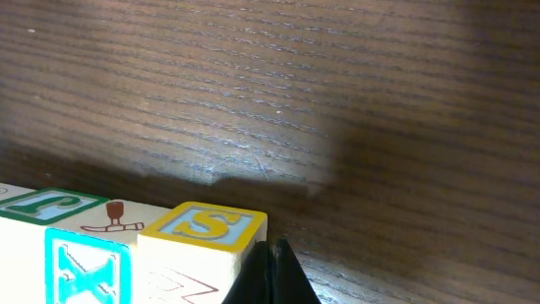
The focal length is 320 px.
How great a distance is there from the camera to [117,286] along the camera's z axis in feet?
0.284

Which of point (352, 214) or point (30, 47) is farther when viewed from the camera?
point (30, 47)

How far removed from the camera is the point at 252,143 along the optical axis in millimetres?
108

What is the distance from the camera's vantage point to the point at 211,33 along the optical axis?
0.355 ft

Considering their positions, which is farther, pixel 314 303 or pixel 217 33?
pixel 217 33

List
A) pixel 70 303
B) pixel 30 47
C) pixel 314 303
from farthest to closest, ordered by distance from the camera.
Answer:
pixel 30 47 > pixel 70 303 > pixel 314 303

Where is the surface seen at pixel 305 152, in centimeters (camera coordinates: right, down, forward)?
(1.1, 0.0, 10.4)

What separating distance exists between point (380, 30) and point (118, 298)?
0.109 m

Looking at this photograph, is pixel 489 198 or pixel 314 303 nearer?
pixel 314 303

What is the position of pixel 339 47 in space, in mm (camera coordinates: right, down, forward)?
(22, -33, 100)

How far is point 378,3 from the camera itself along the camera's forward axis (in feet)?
0.316

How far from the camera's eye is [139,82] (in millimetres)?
115

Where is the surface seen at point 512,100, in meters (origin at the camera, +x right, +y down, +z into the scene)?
(0.069, -0.015, 0.091)

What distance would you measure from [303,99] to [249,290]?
0.061 m

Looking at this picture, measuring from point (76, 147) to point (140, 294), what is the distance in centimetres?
6.9

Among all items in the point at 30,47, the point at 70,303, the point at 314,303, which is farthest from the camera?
the point at 30,47

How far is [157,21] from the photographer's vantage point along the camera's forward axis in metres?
0.112

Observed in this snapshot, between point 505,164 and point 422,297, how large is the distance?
0.047 metres

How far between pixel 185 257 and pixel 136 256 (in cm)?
1.5

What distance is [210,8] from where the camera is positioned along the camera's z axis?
0.353 feet

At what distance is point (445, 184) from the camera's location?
0.096 metres

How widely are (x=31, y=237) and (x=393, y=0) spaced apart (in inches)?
5.07

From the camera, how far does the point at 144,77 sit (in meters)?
0.115
